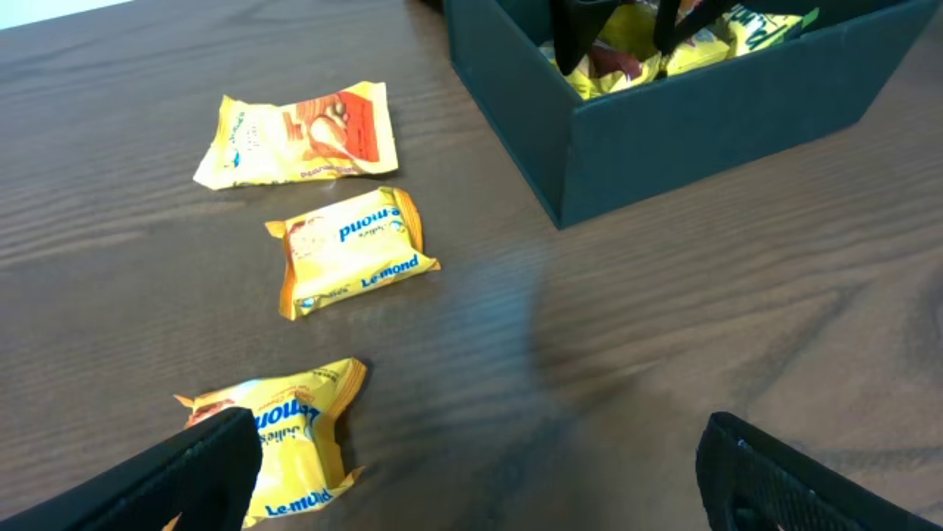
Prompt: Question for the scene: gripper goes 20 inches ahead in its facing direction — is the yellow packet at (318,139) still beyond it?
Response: No.

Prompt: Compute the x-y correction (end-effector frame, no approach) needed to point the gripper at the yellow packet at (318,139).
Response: Left 3.6 inches, up 0.6 inches.

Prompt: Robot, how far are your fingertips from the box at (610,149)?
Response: 6.7 inches.

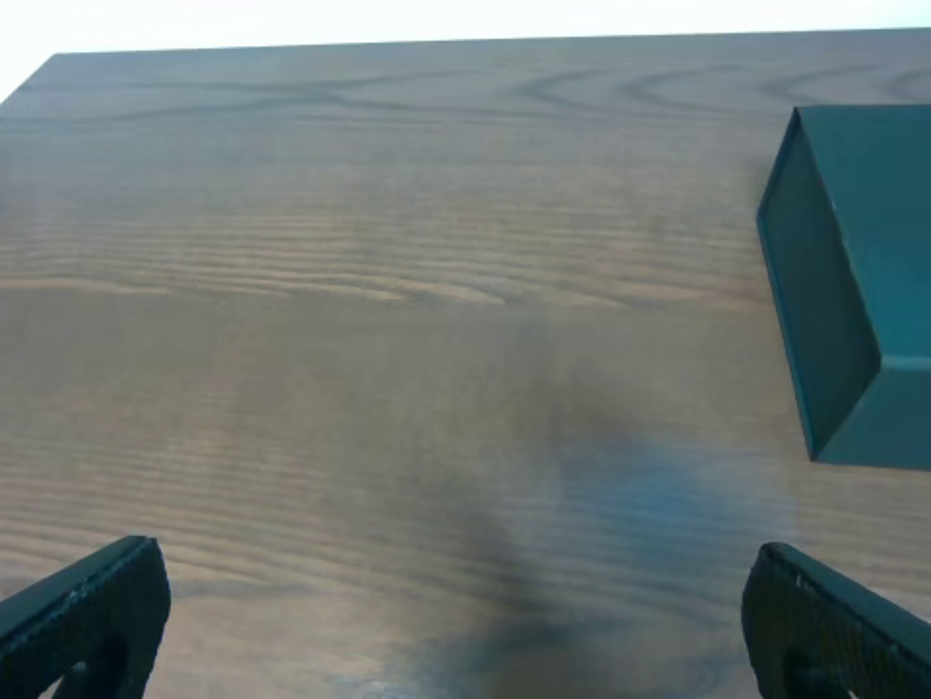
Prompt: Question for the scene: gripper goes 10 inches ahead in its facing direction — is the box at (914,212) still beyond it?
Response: No.

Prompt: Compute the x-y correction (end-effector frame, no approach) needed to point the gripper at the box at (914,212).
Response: Right 8.5 inches, up 0.1 inches.

